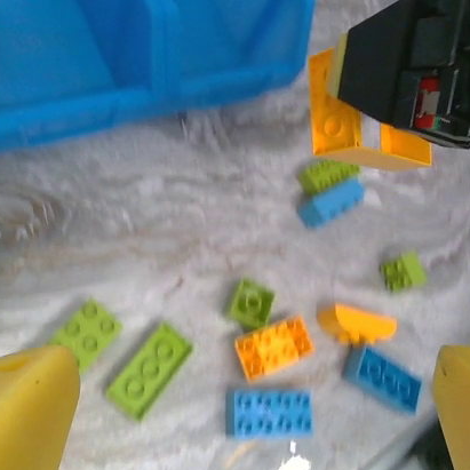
Which side of the lime brick located at [149, 368] would I tap, left or right as seen in the image, to move it closer to the blue brick located at [270, 412]?
=> Left.
Sweeping the orange brick located at [273, 347] away from the lime brick located at [149, 368] means moving it which way in the image, left or right?
=> Right.
